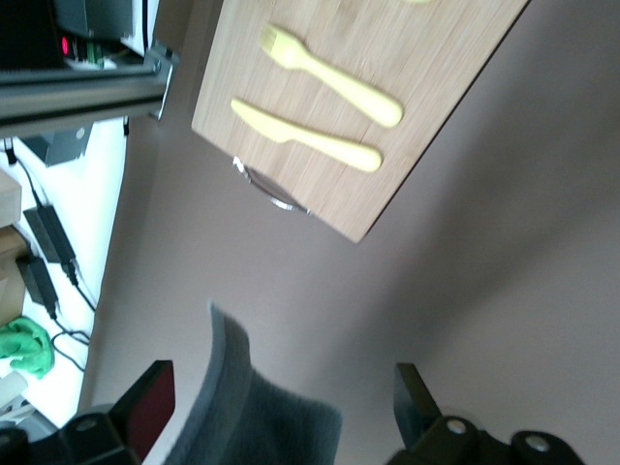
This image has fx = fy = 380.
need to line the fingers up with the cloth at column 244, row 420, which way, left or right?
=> Left
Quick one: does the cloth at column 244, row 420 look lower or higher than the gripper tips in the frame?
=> Lower
